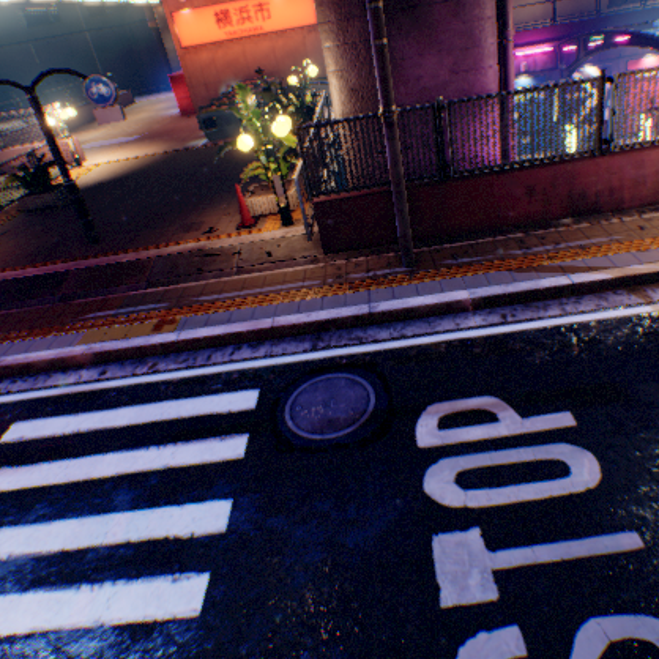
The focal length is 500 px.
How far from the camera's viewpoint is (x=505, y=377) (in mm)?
5697

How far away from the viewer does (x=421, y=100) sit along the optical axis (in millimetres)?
8604

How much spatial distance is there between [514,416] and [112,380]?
522 cm

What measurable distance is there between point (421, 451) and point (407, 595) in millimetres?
1351

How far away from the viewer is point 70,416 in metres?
6.73

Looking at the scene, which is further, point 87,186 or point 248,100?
point 87,186

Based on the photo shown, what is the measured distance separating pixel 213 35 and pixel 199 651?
2533cm

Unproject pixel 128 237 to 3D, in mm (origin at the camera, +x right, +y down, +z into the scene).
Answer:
(-4264, -2038, 10901)

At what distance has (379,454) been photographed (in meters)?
5.19

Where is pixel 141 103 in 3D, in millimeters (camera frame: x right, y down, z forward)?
(-13409, -16294, 35044)

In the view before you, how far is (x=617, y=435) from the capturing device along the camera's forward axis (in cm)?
476

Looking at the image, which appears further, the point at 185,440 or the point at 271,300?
the point at 271,300

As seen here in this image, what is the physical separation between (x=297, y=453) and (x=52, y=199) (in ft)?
39.5

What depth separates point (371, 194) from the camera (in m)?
7.99

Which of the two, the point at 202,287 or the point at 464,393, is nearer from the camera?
the point at 464,393

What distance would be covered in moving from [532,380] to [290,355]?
304 cm

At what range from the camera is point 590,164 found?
7532 mm

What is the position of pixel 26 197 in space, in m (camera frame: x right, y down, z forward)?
(-8.17, -3.65, 13.83)

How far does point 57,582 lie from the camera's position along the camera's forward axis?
4828mm

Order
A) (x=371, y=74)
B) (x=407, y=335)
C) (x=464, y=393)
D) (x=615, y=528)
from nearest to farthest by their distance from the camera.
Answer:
1. (x=615, y=528)
2. (x=464, y=393)
3. (x=407, y=335)
4. (x=371, y=74)

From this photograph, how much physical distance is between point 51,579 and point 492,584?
372 centimetres

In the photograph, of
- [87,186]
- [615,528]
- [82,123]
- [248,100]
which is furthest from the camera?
[82,123]

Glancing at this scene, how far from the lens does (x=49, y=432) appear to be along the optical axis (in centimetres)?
655
